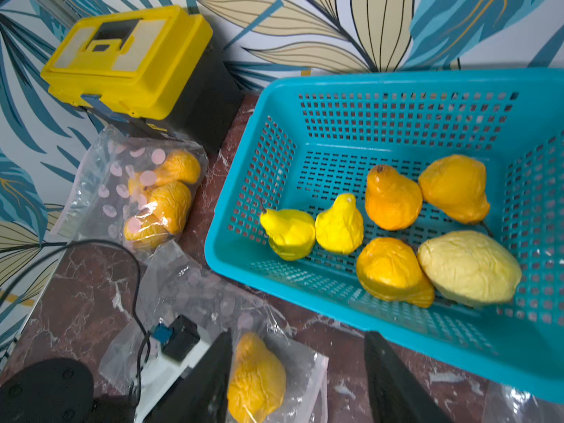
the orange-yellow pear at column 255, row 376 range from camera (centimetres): 27
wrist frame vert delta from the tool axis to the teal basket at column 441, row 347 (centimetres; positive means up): -9
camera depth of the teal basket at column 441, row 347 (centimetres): 19
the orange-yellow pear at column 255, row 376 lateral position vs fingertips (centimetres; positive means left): 5
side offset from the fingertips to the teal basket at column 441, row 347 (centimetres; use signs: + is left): -11
